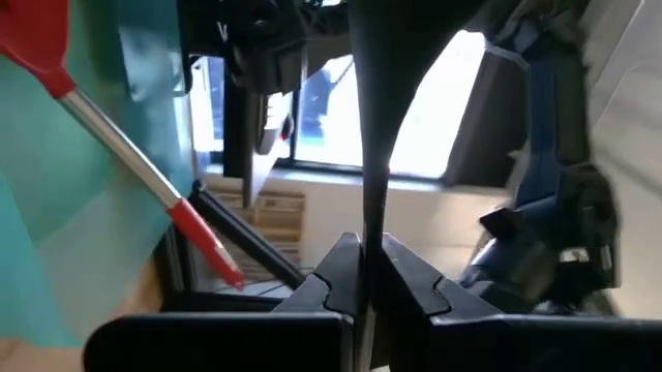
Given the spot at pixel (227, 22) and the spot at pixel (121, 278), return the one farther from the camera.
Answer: The spot at pixel (121, 278).
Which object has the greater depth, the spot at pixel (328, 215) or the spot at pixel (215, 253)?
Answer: The spot at pixel (328, 215) is farther.
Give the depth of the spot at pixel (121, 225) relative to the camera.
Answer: About 32.9 centimetres from the camera.
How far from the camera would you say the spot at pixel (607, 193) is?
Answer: The depth is 27.8 centimetres.
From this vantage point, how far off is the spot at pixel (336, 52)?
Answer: Approximately 32.1 centimetres.
